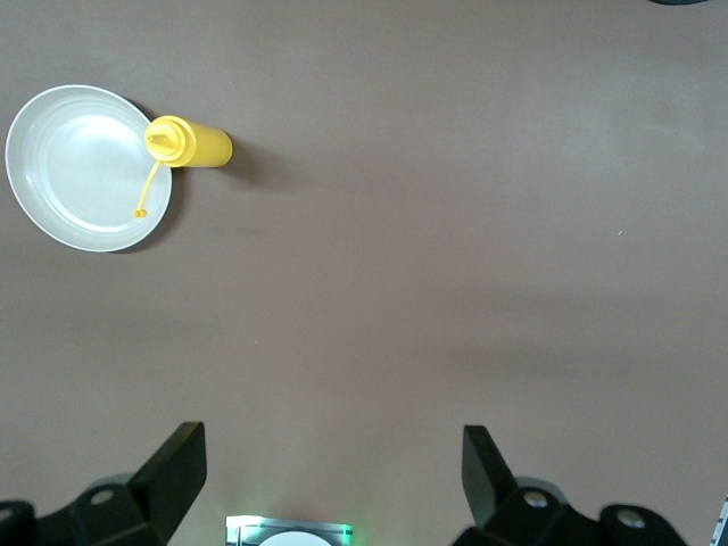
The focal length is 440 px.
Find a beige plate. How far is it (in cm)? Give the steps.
Location: (80, 171)
Edges: (51, 89), (121, 248)
Span in pixels = √((121 − 51)² + (248 − 89)²) = 174 px
Real span ≈ 19.8 cm
Distance from the camera = focal length × real span ÷ span in pixels = 440 × 19.8 ÷ 174 = 50.1 cm
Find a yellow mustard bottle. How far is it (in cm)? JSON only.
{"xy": [195, 141], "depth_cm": 42.3}
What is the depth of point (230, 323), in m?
0.605
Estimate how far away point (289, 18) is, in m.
0.517
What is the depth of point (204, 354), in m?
0.616
